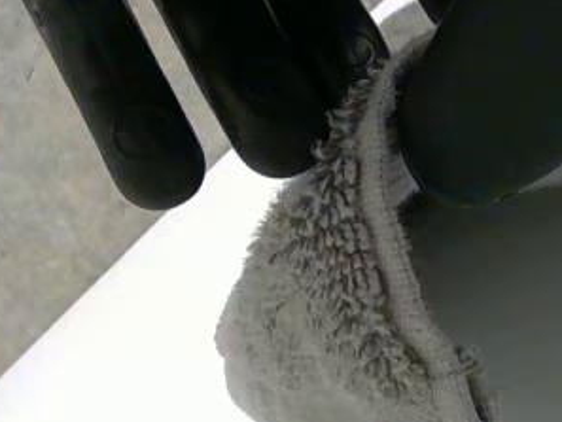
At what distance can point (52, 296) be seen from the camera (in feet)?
2.047

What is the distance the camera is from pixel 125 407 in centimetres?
40.0

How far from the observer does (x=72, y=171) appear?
0.610m

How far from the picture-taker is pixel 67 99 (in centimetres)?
59.8

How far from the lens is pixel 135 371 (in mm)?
426

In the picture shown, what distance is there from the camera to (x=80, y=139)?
60.6cm

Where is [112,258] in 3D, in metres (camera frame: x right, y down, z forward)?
(-0.136, 0.038, 0.632)

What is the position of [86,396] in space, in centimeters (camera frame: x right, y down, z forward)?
(-11.2, 10.8, 45.2)

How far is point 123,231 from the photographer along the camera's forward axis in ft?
2.067

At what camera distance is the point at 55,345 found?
573 mm

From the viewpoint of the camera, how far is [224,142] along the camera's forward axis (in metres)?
0.635
